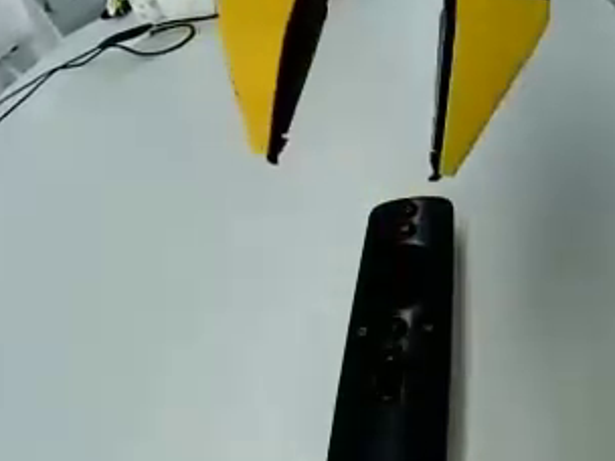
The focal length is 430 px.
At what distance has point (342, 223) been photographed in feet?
0.679

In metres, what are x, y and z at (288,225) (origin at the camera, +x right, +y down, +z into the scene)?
(-0.010, -0.003, 0.215)

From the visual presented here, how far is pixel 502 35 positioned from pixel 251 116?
6.3 cm

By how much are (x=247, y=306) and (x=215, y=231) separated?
2.20 inches

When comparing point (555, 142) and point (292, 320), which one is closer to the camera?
point (292, 320)

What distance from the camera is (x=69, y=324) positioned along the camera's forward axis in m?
0.207

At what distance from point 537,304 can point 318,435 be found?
101 millimetres

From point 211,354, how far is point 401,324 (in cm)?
8.3

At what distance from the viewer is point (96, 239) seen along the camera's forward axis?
0.823 feet

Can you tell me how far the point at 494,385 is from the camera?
135 millimetres

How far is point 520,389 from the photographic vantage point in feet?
0.432

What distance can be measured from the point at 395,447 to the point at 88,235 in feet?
0.764

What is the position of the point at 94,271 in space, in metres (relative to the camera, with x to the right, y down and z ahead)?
(-0.127, 0.019, 0.230)

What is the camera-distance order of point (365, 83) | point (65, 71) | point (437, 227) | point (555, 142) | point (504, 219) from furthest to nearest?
point (65, 71) → point (365, 83) → point (555, 142) → point (504, 219) → point (437, 227)

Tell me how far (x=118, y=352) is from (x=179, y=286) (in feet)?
0.146

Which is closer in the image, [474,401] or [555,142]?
[474,401]

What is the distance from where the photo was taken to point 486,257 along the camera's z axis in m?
0.175

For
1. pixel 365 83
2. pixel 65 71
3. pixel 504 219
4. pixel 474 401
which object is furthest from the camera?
pixel 65 71

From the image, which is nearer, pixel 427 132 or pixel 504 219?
pixel 504 219

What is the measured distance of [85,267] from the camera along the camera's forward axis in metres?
0.235

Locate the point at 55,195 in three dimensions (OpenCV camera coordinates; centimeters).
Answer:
(-20.9, -3.8, 31.1)

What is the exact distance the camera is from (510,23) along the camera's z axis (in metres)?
0.083

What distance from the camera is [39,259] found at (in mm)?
257
